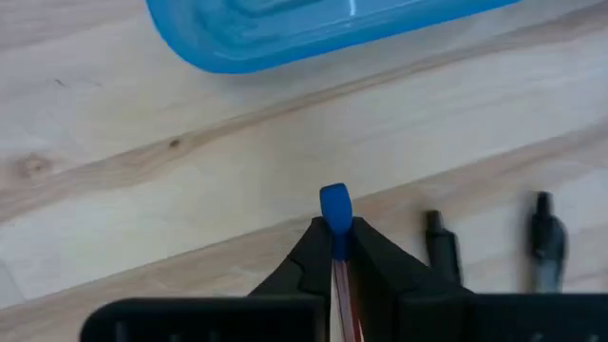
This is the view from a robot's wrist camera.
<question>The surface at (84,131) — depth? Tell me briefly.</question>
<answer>It's about 12.9 centimetres away.</answer>
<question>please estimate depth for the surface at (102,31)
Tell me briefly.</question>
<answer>It's roughly 12.0 centimetres from the lens.</answer>
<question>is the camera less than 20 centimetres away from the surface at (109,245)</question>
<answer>Yes.</answer>
